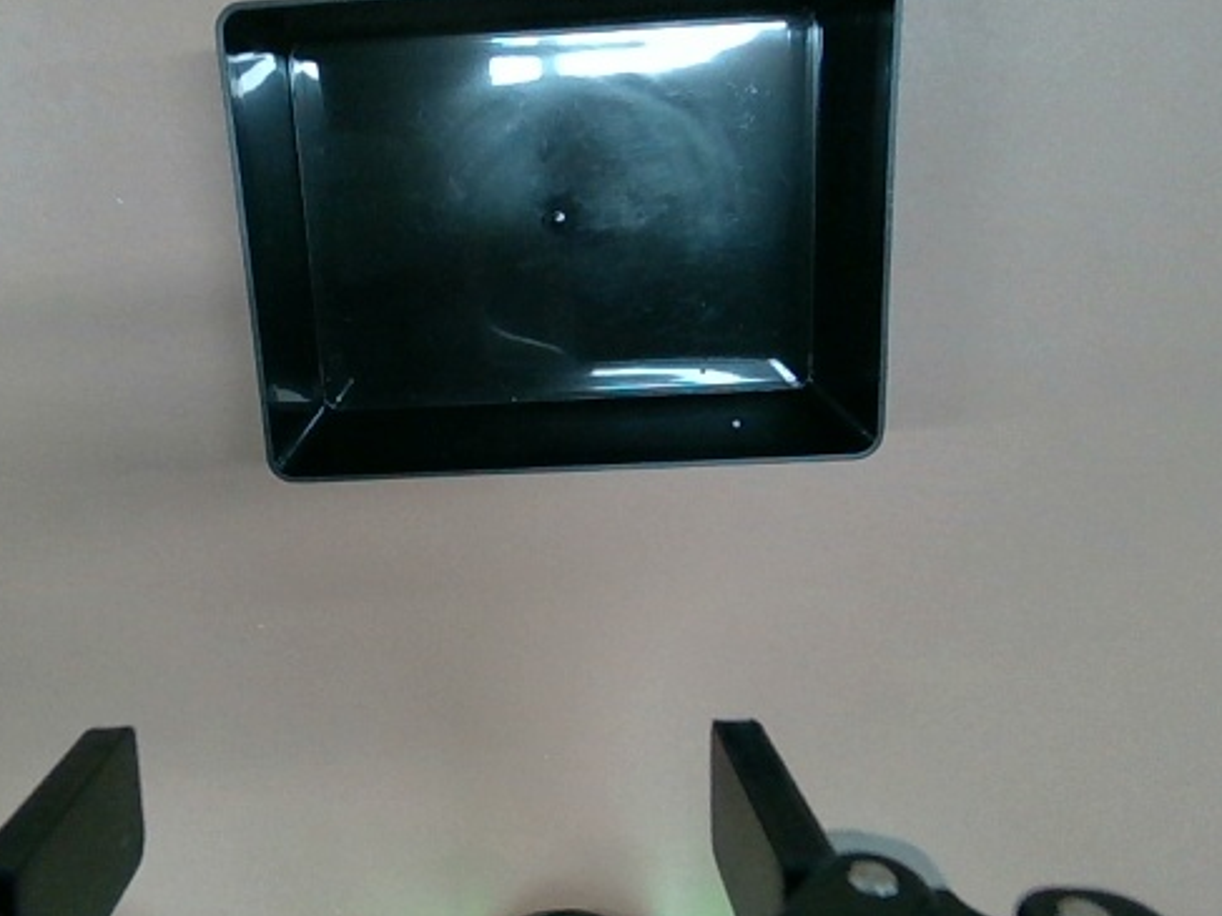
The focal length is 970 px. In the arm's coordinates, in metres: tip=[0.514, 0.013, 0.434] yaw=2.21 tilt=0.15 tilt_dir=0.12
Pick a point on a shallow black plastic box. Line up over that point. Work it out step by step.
Shallow black plastic box: pixel (565, 222)
Spot straight below the gripper: (519, 308)
Gap right in the image ≈ 0.027 m
Gap up in the image ≈ 0.052 m
Image right, in the arm's axes = (cos(yaw), sin(yaw)) = (cos(2.21), sin(2.21)) = (-0.597, 0.803)
Image up, in the arm's axes = (-sin(yaw), cos(yaw)) = (-0.803, -0.597)
Move = gap right × image right + gap up × image up = 0.027 × (-0.597, 0.803) + 0.052 × (-0.803, -0.597) = (-0.058, -0.009) m
New position = tip + move = (0.514, 0.013) + (-0.058, -0.009) = (0.456, 0.004) m
Length of the move = √((-0.058)² + (-0.009)²) = 0.059 m
Lined up before the move (within 0.02 m)? 0.059 ≥ 0.02, so no
